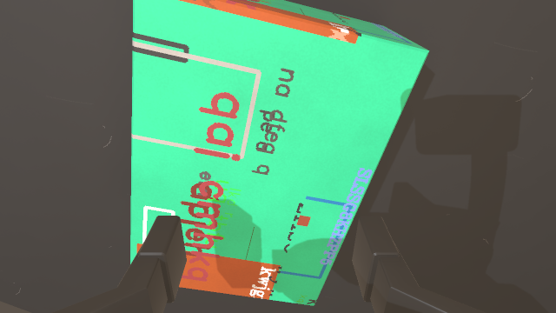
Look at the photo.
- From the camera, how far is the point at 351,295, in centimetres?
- The camera is 26 centimetres from the point at 351,295.
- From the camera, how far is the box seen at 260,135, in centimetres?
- The camera is 13 centimetres from the box seen at 260,135.
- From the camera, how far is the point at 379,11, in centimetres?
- The camera is 15 centimetres from the point at 379,11.
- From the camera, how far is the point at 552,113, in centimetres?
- The camera is 18 centimetres from the point at 552,113.
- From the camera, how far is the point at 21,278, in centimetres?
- The camera is 24 centimetres from the point at 21,278.
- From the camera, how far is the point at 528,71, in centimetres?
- The camera is 17 centimetres from the point at 528,71.
